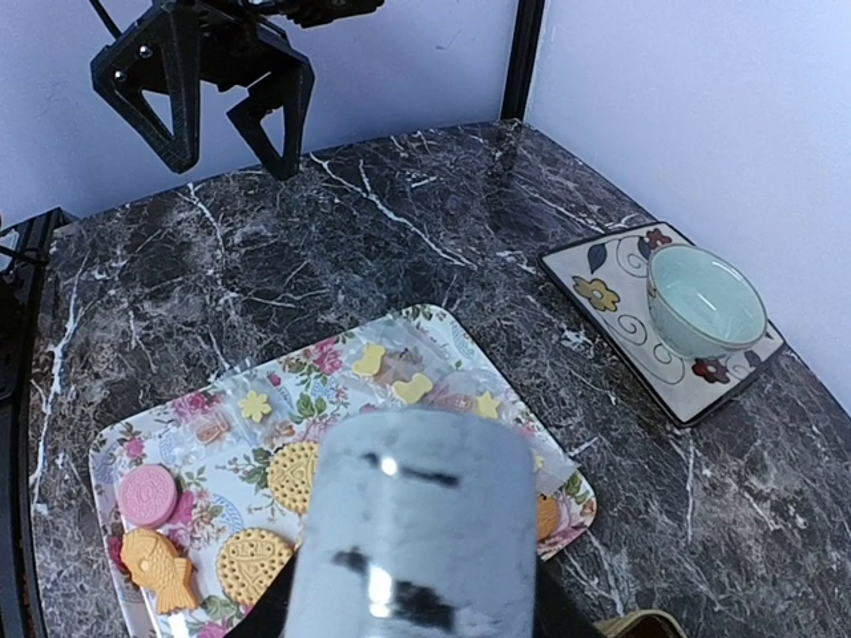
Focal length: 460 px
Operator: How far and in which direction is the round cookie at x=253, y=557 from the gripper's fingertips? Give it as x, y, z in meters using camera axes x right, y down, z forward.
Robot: (-0.093, 0.085, 0.134)
